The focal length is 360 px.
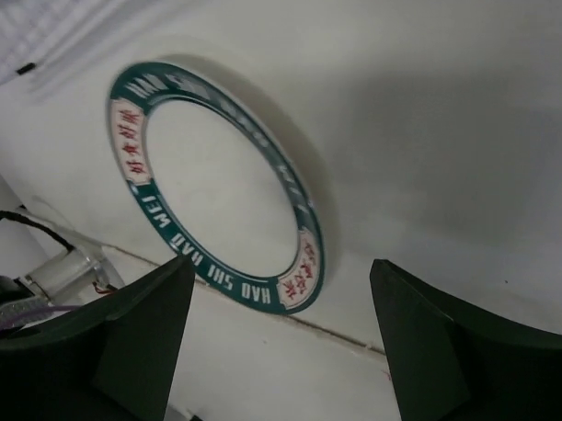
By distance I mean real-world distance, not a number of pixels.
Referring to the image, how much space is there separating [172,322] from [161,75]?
132mm

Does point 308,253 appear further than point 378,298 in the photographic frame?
Yes

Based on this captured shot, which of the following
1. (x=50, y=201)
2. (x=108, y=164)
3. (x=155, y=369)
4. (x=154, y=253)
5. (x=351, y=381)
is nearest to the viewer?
(x=155, y=369)

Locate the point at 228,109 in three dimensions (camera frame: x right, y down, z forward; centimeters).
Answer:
(-2.6, -5.0, 18.2)

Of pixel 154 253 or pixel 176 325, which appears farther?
pixel 154 253

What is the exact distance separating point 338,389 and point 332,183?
197 millimetres

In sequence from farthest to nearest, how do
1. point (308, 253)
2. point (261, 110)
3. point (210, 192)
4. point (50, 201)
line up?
point (50, 201)
point (210, 192)
point (308, 253)
point (261, 110)

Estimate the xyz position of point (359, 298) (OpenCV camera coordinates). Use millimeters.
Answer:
(46, 52, 214)

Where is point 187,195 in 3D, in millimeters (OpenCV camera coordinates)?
(-69, -11, 269)

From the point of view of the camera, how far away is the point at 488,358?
0.208 feet

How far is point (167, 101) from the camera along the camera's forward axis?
21.3 centimetres

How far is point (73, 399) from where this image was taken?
0.07 m

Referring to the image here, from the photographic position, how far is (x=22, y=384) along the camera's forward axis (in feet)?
0.18

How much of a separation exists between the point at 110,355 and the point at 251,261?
0.18 meters

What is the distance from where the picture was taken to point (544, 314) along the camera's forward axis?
0.477ft

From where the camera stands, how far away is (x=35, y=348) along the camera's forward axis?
5.7cm

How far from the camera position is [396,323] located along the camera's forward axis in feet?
0.38

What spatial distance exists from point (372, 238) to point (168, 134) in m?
0.15

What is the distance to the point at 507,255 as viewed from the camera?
141 mm

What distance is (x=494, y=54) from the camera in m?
0.11

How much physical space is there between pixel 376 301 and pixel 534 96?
87 mm

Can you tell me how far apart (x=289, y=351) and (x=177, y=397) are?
617mm

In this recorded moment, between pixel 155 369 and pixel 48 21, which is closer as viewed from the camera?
pixel 155 369
